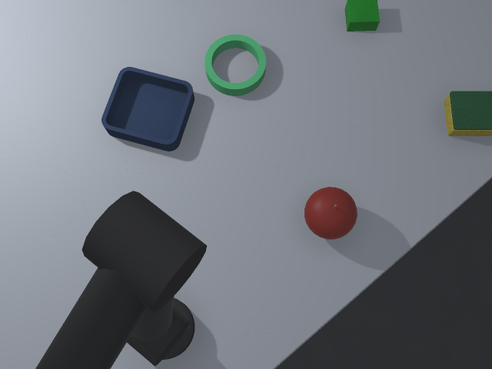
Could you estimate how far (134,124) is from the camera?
33.89 inches

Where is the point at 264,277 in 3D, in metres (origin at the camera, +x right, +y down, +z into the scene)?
(0.027, 0.136, 0.796)

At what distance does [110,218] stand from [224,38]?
1.804 ft

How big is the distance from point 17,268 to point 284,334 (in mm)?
402

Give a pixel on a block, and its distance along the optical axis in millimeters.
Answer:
[361, 15], 887 millimeters

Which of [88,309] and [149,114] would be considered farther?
[149,114]

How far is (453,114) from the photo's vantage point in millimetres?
834

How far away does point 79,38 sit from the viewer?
90.7 cm

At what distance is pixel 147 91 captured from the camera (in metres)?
0.88

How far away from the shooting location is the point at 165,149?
844 millimetres

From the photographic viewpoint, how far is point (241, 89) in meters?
0.86

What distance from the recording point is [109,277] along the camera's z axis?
40.4cm

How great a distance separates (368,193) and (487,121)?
8.34 inches

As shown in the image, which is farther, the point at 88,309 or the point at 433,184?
the point at 433,184

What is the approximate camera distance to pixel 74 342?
402 millimetres

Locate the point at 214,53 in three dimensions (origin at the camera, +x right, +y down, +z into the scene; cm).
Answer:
(-5.0, -21.2, 88.0)

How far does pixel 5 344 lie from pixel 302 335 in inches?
16.52
